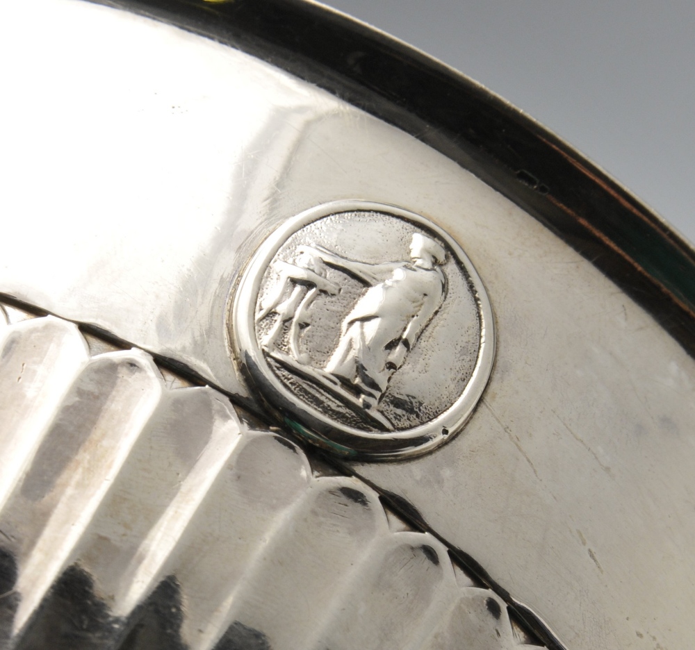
Q: The circular raised border seen at (313, 416) is how far from the oval medallion seen at (365, 330)?
A: 0.9 cm
Q: camera to the point at (139, 409) distance pls
A: 8.3 cm
Q: distance camera the oval medallion
A: 8.6 cm
Q: In this picture, how far from the camera is the circular raised border?
A: 8.4 cm
Q: i need the depth for the point at (617, 242)
A: 10.1 cm
Q: Length of the straight line joining the point at (617, 242) and the point at (139, 409)?
A: 5.0 cm
Q: How far off is the point at (477, 433) from whoever took this picture?
A: 8.8 cm
Q: From this vantage point, how far off is the point at (130, 425)?
A: 8.3 cm
